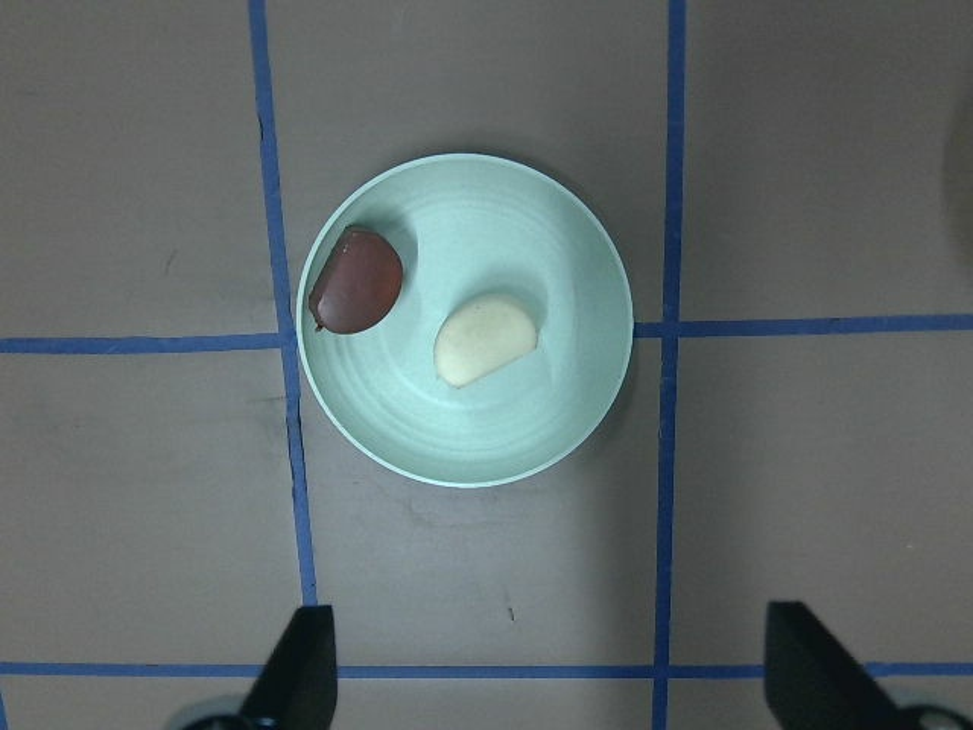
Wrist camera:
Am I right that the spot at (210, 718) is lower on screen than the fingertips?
Yep
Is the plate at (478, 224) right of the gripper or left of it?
Left!
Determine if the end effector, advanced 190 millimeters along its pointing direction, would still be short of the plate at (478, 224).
yep
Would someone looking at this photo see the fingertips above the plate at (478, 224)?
Nope
